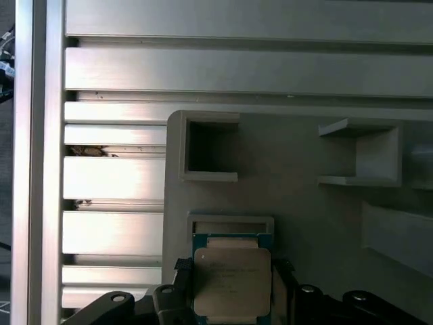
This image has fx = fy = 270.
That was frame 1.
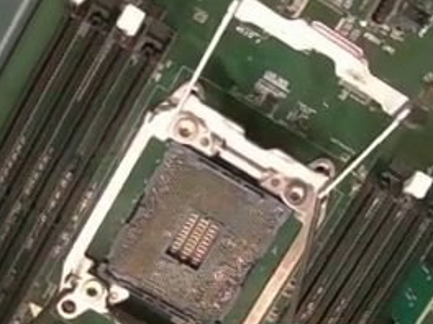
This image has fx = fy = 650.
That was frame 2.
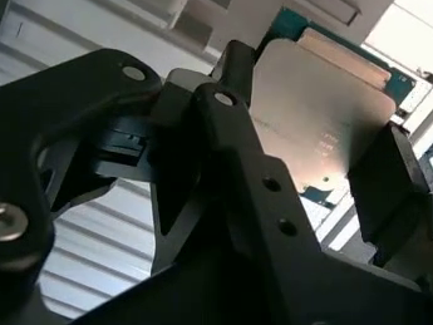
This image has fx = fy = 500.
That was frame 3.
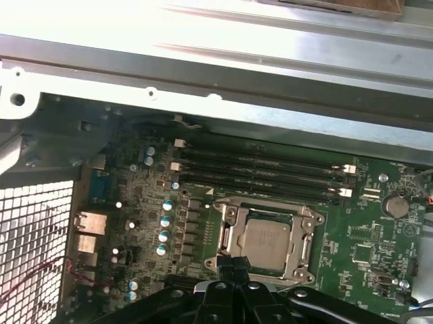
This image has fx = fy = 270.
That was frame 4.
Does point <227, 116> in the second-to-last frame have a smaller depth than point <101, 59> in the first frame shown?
yes
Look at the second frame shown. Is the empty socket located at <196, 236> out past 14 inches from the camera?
no
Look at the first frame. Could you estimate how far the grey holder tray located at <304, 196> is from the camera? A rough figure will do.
around 7 inches
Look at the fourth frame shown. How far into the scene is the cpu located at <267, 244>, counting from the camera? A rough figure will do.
around 10 inches
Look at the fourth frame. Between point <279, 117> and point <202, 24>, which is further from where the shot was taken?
point <202, 24>
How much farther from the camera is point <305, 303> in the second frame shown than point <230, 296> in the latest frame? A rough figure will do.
6 inches
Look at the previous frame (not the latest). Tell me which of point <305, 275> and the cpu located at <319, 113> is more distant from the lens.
the cpu located at <319, 113>
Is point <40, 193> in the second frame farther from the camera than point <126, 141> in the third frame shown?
yes
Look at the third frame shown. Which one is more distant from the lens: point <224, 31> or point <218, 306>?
point <224, 31>
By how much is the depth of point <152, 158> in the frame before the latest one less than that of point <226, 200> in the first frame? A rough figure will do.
3 inches
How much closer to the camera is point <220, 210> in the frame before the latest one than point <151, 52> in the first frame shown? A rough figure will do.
4 inches
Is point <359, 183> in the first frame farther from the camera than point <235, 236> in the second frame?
no
